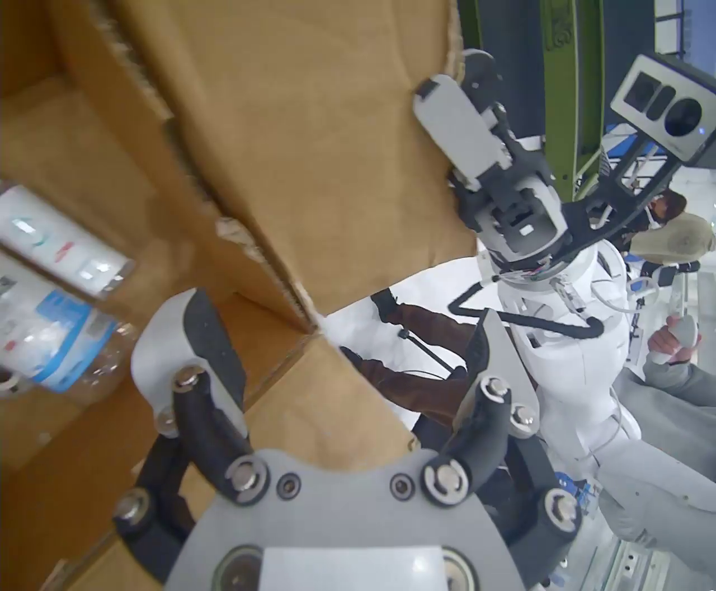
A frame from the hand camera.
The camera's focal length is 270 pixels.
- the point at (418, 285) range from camera: 152 centimetres
- the point at (506, 24) depth value: 72 centimetres
- the point at (211, 457) z distance from camera: 6 centimetres
- the point at (468, 224) z-depth: 16 centimetres
- depth of the point at (402, 292): 143 centimetres
- distance from camera to the point at (523, 242): 16 centimetres
- measured depth of the point at (415, 300): 150 centimetres
